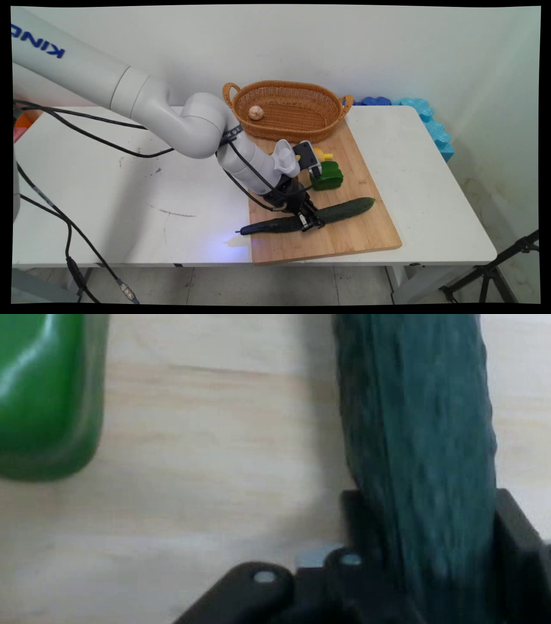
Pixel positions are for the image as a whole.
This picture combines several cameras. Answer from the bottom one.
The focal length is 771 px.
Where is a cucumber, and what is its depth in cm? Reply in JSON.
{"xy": [410, 369], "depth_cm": 17.4}
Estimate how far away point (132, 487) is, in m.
0.208
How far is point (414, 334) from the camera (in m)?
0.175
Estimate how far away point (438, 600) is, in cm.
16.8
